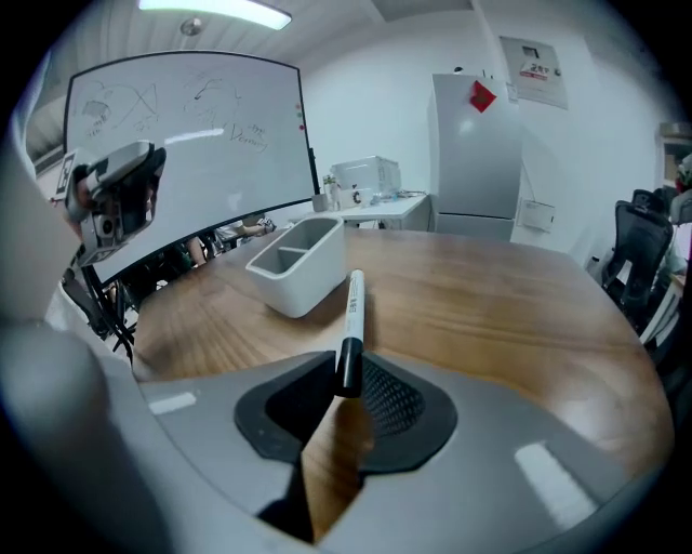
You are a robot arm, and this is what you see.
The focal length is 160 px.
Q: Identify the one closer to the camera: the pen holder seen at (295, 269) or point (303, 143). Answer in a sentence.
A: That's the pen holder seen at (295, 269).
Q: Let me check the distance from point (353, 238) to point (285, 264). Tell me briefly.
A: approx 235 mm
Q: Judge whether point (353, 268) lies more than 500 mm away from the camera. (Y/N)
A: N
